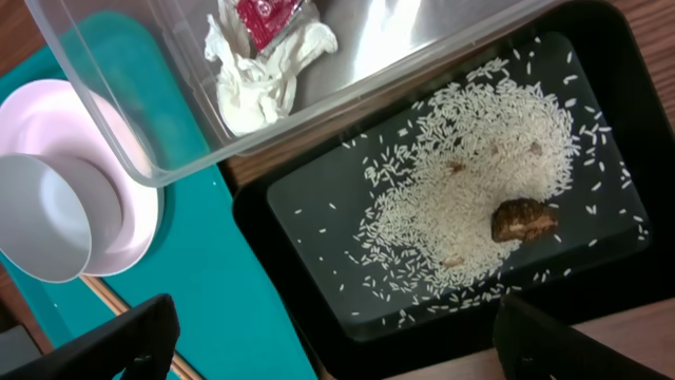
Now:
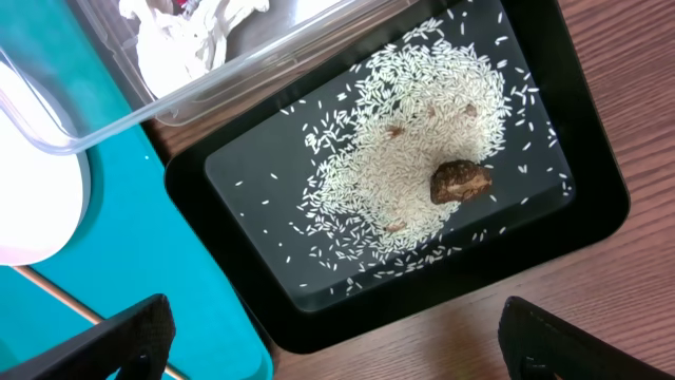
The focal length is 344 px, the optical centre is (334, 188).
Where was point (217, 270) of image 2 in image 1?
[272, 293]
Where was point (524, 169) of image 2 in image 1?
[593, 210]
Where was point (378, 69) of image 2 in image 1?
[440, 106]
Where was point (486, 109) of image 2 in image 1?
[552, 148]
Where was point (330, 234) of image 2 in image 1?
[385, 265]
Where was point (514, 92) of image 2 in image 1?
[583, 131]
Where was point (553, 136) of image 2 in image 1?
[627, 177]
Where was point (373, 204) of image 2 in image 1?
[430, 238]
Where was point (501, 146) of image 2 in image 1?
[568, 185]
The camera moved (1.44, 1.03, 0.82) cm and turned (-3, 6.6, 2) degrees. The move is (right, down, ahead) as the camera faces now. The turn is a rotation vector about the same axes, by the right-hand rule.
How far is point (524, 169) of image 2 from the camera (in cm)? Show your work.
Same point in image 1: (593, 210)
Lens distortion: small
Corrected for the turn = (593, 210) rotated by (3, -6.6, -2) degrees = (536, 183)
Disparity in y = 183 - 169 = 14 px
Pixels from centre = 183 - 188 = -5 px
Depth = (focal length · move down - pixels from centre · move ahead) / disparity = (344 · 1.03 - (-5) · 0.82) / 14 = (354.32 - (-4.1)) / 14 = 358.42 / 14 = 25.6 cm
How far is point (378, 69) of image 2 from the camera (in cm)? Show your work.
Same point in image 1: (440, 106)
Lens distortion: small
Corrected for the turn = (440, 106) rotated by (3, -6.6, -2) degrees = (396, 86)
Disparity in x = 396 - 378 = 18 px
Pixels from centre = 396 - 334 = 62 px
Depth = (focal length · move right - pixels from centre · move ahead) / disparity = (344 · 1.44 - 62 · 0.82) / 18 = (495.36 - 50.84) / 18 = 444.52 / 18 = 24.7 cm
